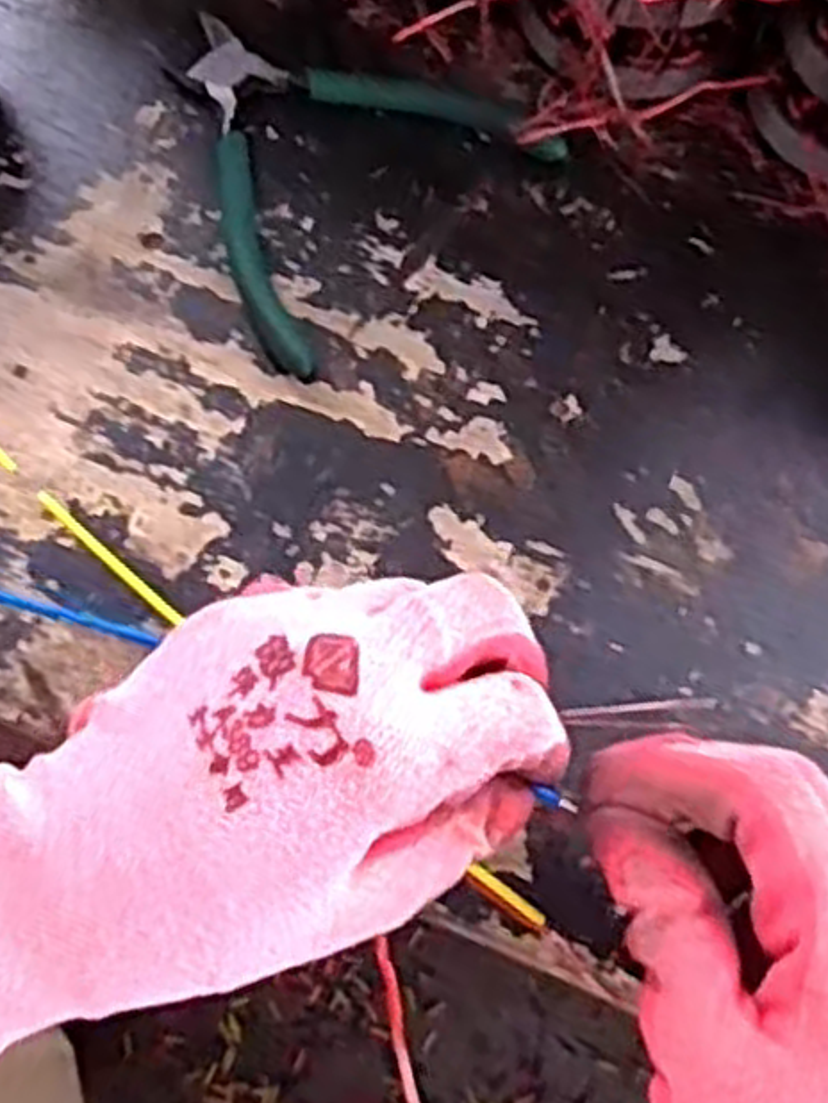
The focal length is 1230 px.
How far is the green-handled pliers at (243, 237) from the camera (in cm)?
45.1
